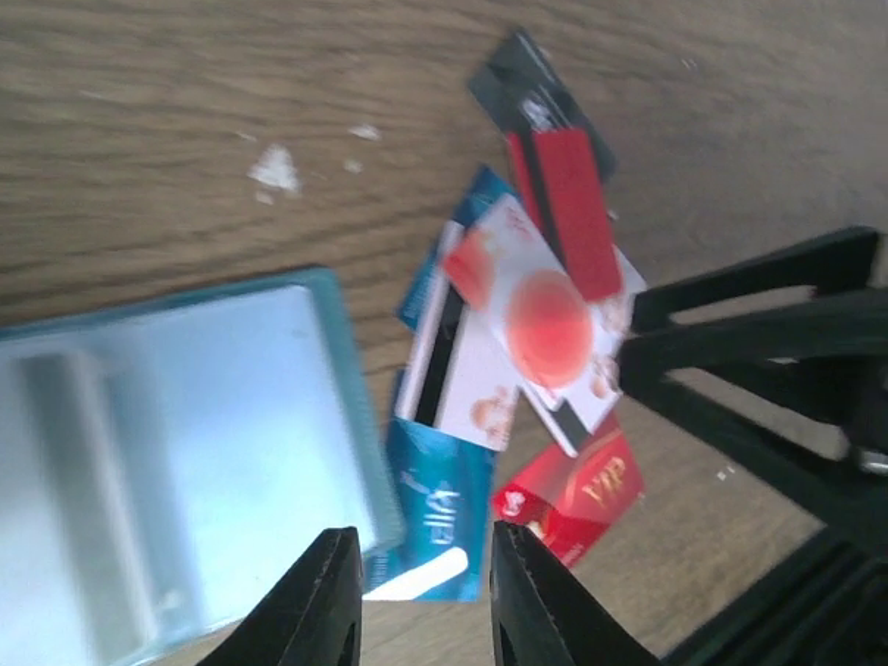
In the camera's view, which direction should the gripper travel to reach the red circle at (550, 330), right or left?

right

Camera's-eye view: which sideways move, right or left, would carry the gripper clear of the red credit card at (553, 162)?

left

